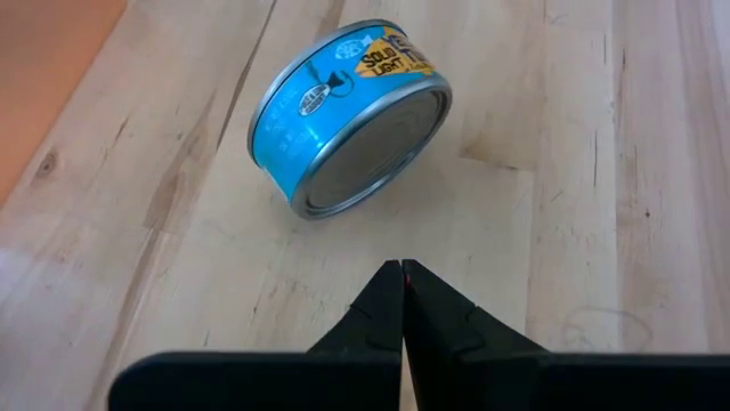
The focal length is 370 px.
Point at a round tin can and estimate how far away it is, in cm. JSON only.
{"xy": [350, 112], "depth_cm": 11.9}
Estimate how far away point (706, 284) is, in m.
0.189
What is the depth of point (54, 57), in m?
0.209
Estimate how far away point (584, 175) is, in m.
0.207
